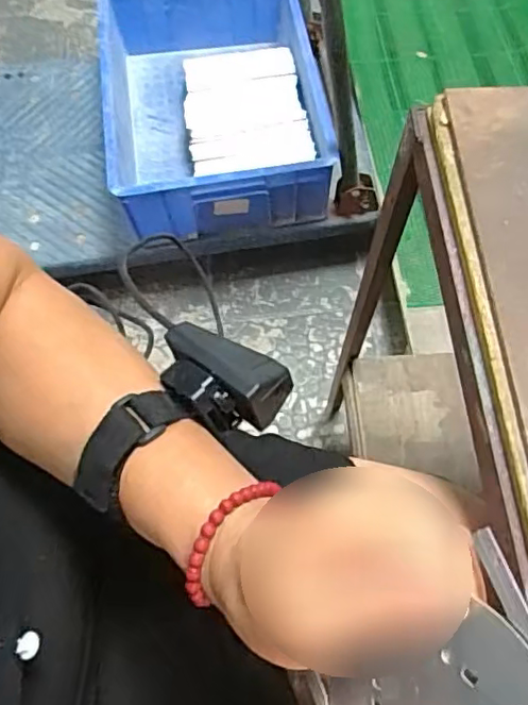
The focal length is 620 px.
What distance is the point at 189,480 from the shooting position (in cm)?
28.5

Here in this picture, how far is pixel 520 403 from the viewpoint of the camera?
1.019 ft

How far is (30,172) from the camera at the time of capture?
115.2 centimetres

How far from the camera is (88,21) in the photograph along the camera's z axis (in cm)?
154.3

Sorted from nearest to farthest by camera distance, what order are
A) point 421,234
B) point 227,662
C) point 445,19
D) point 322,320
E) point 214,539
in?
point 214,539 < point 227,662 < point 421,234 < point 322,320 < point 445,19

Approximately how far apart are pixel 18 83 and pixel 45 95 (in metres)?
0.063

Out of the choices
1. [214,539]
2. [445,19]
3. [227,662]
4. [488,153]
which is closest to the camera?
[214,539]

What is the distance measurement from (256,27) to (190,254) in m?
0.485

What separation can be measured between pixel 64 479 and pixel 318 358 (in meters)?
0.839

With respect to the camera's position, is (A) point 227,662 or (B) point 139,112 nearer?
(A) point 227,662

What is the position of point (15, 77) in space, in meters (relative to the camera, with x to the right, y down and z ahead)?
(-0.499, -0.562, 1.244)

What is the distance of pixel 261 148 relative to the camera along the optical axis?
39.96 inches

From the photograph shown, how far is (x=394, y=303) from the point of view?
3.776ft

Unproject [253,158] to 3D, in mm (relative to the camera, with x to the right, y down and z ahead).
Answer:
(-16, -326, 1004)

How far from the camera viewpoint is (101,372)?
0.316 meters

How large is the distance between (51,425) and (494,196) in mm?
276

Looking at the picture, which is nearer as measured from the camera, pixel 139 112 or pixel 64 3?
pixel 139 112

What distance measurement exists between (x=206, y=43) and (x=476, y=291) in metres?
1.107

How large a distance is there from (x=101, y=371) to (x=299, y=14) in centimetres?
101.2

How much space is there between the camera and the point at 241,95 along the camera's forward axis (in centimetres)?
108.0

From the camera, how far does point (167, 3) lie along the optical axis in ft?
3.743

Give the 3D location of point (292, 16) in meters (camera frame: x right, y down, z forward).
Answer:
(0.054, -0.626, 1.086)

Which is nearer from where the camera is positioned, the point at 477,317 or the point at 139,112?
the point at 477,317
